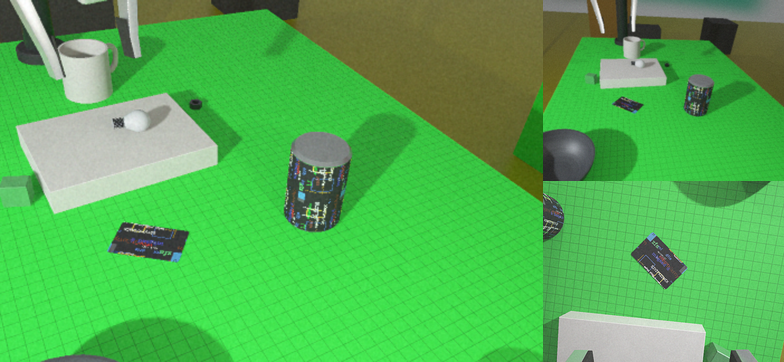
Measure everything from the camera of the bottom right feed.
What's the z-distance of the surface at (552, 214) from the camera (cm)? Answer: 26.9
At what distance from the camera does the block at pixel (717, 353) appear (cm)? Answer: 27.5
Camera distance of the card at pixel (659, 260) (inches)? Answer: 11.8
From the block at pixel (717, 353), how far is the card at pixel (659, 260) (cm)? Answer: 17.5
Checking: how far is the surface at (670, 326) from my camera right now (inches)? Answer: 11.1
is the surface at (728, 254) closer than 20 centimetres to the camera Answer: nope
